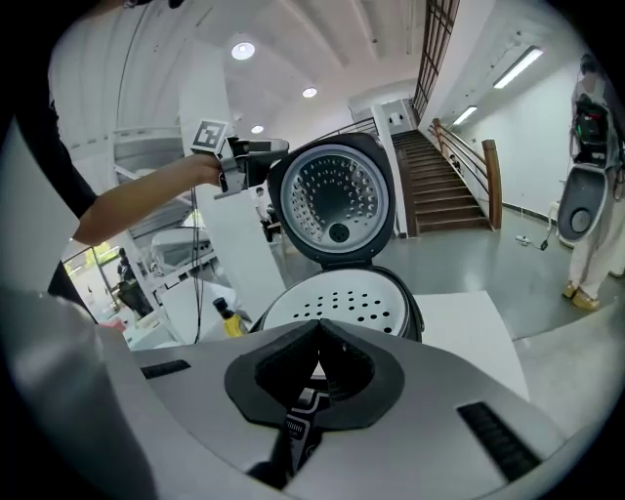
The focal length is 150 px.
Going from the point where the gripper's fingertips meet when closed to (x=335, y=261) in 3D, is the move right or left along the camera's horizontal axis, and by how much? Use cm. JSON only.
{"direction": "right", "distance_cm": 4.6}

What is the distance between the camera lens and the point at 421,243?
180.0 centimetres

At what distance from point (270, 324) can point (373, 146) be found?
0.353 meters

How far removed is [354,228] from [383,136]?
7.160 feet

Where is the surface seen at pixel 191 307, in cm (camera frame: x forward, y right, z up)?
(105.7, -118.0, -54.2)

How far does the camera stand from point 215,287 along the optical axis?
1.343m

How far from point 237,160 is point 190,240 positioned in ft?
2.647

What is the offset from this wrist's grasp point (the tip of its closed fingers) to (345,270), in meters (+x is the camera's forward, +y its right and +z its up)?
(0.219, 0.064, 0.002)

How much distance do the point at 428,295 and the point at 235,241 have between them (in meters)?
0.896

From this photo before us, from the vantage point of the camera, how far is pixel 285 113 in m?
5.434

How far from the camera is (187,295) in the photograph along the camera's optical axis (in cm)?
133.0

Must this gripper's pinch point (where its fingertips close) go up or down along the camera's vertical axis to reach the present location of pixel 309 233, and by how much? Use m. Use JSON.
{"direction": "up", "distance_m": 0.089}

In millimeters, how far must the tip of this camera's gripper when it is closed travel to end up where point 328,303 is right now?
206

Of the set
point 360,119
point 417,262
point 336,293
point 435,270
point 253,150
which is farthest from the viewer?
point 360,119

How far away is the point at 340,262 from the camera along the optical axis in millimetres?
357

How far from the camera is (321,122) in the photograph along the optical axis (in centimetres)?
525.0

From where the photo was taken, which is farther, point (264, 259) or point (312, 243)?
point (264, 259)

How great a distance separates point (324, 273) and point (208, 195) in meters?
0.720

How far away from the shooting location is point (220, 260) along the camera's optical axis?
78.3 cm

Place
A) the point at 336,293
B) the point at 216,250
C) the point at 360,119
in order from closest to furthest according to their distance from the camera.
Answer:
1. the point at 336,293
2. the point at 216,250
3. the point at 360,119

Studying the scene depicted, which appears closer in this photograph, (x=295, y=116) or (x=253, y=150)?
(x=253, y=150)

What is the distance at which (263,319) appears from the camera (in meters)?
0.232

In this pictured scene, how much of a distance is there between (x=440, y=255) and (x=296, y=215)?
1.805 metres

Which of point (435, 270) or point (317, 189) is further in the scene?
point (435, 270)

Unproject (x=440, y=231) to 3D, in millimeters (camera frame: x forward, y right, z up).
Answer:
(1891, 1863, 255)

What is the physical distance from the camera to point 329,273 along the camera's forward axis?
1.107ft

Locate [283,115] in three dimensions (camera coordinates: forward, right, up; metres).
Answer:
(5.505, -1.714, 6.318)
